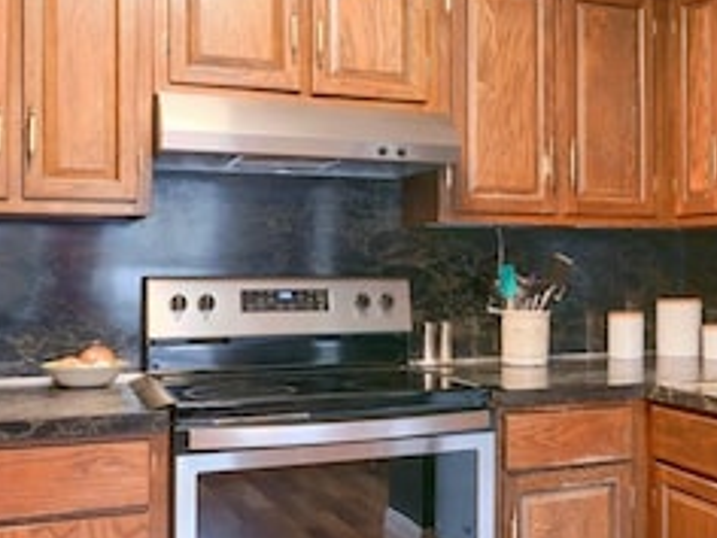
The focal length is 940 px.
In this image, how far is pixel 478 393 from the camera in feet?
7.80

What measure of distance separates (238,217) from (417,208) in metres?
0.53

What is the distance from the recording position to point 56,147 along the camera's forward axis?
2.38 metres

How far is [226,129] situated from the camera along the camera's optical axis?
238cm

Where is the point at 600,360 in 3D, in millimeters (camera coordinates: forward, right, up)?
(3069, 813, -304)

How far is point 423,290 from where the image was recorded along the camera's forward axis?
297 cm

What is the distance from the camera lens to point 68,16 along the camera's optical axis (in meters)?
2.38

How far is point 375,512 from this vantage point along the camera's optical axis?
2.31 m

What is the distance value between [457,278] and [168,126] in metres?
1.08

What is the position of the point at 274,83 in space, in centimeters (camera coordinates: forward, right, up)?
(254, -21, 49)

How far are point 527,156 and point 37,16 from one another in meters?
1.36

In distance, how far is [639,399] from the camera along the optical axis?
2512 millimetres

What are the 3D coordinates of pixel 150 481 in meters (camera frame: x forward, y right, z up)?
(2.14, -0.45, -0.47)

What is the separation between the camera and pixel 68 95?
7.84 feet

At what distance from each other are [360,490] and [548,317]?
940mm

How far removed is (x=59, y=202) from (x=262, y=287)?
0.63 m

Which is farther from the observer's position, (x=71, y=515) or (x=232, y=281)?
(x=232, y=281)

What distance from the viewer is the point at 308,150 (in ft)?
8.05

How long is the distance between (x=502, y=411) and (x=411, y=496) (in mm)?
321
